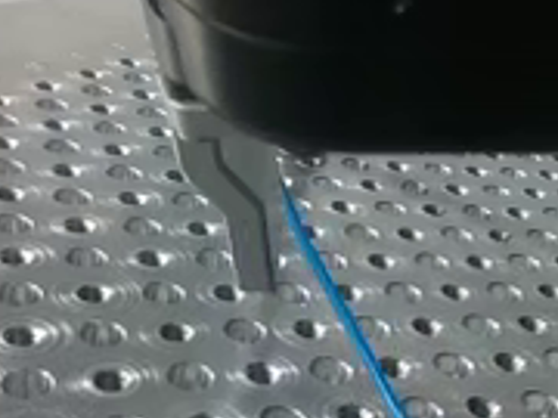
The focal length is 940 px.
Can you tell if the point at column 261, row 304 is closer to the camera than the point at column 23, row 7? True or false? True.
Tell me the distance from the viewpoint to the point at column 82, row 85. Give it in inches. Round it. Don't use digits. Twelve inches.
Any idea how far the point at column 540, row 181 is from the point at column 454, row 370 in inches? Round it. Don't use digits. Five inches.
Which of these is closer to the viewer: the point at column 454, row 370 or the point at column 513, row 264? The point at column 454, row 370.
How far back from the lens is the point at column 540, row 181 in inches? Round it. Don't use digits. Twelve inches.
